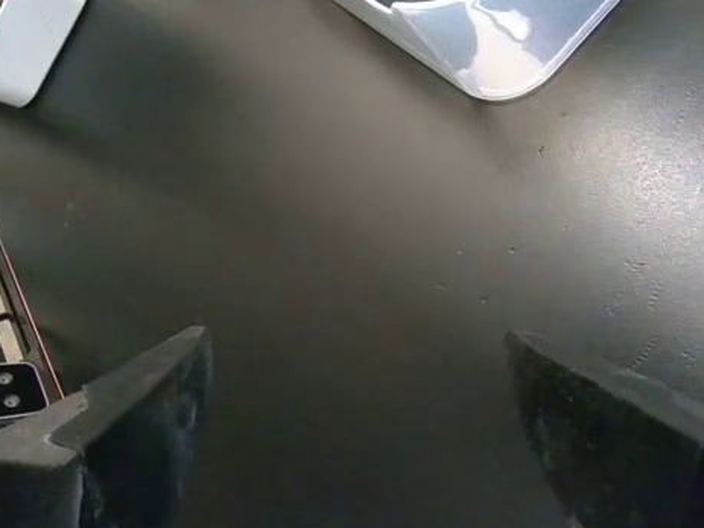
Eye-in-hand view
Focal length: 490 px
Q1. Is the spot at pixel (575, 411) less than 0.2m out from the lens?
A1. Yes.

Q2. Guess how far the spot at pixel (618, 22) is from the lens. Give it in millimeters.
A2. About 195mm.

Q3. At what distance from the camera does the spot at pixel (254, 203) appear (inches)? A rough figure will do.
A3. About 11in.

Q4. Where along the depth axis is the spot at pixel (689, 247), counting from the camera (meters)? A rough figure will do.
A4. About 0.17m.

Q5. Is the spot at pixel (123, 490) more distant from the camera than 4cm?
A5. Yes.

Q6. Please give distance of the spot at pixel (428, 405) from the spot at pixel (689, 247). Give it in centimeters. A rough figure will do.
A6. About 11cm.

